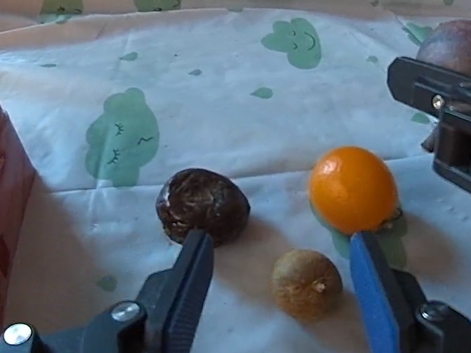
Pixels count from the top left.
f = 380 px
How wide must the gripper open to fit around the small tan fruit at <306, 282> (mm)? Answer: 25 mm.
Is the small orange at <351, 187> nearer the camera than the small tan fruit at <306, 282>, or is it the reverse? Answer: The small tan fruit.
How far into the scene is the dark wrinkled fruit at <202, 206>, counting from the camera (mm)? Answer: 140 mm.
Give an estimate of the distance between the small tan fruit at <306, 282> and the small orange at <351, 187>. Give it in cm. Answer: 4.4 cm.
